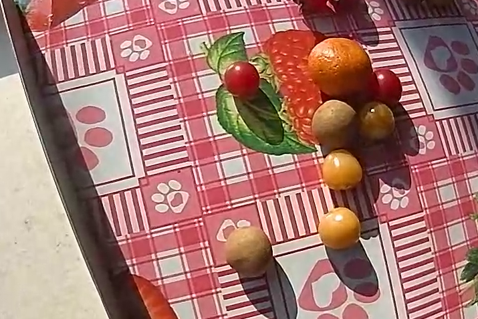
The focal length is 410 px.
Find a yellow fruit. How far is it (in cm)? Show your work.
Pixel: (340, 229)
Endpoints: (318, 228), (360, 228)
Size in the image = 360 - 318 = 42 px
Real size ≈ 2.2 cm
Depth = focal length * real size / size in the image = 410 * 2.2 / 42 = 21.5 cm
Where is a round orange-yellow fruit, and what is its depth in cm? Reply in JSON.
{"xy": [340, 69], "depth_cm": 20.0}
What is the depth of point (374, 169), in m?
0.23
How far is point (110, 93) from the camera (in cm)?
23.2
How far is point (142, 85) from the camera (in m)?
0.23
